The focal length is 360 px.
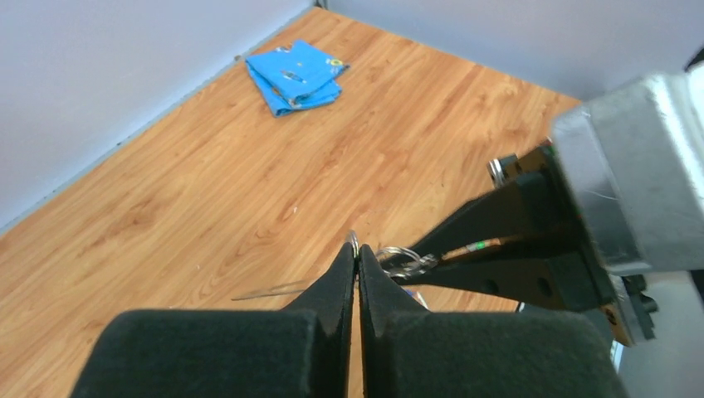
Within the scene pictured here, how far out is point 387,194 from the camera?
0.593 meters

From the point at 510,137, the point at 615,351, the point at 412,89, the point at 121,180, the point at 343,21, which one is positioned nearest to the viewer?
the point at 615,351

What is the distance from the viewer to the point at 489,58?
82.3 centimetres

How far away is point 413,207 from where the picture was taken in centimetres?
57.9

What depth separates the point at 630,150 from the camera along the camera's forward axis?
0.074 m

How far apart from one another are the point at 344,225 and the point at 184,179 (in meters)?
0.288

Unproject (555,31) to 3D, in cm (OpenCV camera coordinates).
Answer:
(39.5, -34.2, 71.0)

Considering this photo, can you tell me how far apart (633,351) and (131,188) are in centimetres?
77.8

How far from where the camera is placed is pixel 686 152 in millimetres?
68

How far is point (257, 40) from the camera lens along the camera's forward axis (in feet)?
2.769

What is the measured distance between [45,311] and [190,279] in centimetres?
19.2

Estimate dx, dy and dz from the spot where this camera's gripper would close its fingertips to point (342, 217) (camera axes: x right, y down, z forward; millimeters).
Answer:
(-24, 5, 419)

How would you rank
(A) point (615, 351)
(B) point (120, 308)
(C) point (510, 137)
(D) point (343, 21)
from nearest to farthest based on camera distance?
1. (A) point (615, 351)
2. (B) point (120, 308)
3. (C) point (510, 137)
4. (D) point (343, 21)

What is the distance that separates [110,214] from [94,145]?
154 mm

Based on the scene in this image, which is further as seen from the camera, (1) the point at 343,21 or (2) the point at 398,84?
(1) the point at 343,21

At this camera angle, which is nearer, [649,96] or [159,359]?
[159,359]

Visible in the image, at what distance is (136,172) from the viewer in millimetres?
618

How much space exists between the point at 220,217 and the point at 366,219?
0.760ft

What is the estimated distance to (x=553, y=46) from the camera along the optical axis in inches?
28.76

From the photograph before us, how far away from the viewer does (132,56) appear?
2.036ft

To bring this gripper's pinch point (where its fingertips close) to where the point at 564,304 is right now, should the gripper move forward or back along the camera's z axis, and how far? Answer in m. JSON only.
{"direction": "back", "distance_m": 0.026}

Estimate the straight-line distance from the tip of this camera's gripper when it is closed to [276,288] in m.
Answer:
0.385

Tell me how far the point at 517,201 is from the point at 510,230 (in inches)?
0.57

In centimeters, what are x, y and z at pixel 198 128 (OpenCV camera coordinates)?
(-30.3, -14.2, 67.7)

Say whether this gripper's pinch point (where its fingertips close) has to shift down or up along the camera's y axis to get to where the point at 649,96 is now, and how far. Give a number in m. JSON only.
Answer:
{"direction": "up", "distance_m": 0.039}

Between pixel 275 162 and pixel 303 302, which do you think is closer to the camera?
pixel 303 302

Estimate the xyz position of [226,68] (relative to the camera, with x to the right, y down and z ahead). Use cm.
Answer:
(-29.1, -29.6, 78.5)
